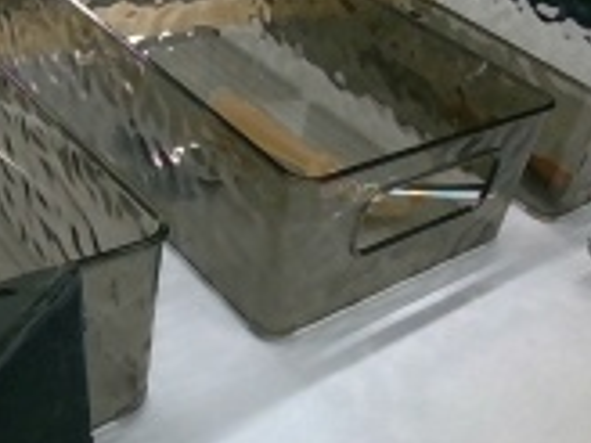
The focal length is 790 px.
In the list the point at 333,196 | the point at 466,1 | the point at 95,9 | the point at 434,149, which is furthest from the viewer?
the point at 466,1

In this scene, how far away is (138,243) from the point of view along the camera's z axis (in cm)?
22.1

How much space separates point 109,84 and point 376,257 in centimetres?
13.6

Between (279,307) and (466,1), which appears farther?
(466,1)

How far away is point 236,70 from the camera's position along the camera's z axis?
0.490 meters

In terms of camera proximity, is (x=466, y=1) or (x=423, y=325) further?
(x=466, y=1)

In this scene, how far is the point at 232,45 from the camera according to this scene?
1.693 ft

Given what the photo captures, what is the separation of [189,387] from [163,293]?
0.166ft

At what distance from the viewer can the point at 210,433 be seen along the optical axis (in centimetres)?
26.6

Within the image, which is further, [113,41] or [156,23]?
[156,23]

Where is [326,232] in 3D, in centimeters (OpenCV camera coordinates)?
(1.1, 0.4, 28.4)

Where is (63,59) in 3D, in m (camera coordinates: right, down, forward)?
(-0.108, -0.076, 0.372)

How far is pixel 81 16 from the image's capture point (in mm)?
343

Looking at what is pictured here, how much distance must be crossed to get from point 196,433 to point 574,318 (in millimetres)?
181

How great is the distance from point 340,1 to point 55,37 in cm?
15.4

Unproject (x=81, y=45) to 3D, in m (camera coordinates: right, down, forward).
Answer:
(-0.094, -0.078, 0.352)

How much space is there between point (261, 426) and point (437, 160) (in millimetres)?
120

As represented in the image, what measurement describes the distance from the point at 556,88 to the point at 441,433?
18.6 cm

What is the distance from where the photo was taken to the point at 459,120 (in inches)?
15.31

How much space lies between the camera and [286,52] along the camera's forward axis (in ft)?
1.594

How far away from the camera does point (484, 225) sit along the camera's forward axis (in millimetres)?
366

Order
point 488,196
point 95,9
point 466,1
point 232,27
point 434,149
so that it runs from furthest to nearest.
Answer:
point 466,1 > point 232,27 > point 95,9 > point 488,196 > point 434,149

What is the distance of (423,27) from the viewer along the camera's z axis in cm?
39.1
